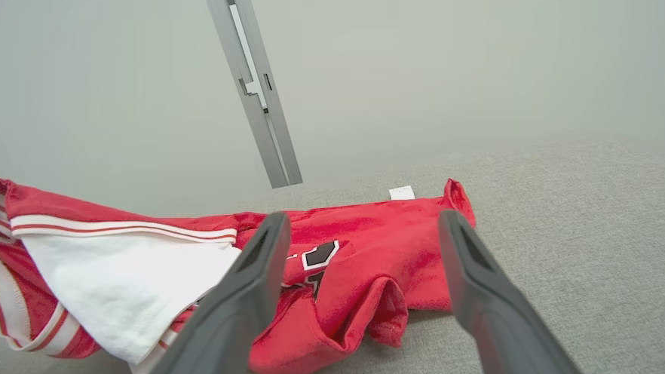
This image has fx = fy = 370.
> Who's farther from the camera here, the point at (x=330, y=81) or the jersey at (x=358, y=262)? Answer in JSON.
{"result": "point at (x=330, y=81)"}
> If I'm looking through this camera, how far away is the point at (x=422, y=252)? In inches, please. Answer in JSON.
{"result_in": 11.2}
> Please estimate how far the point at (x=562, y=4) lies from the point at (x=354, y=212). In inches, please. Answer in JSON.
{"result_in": 26.5}
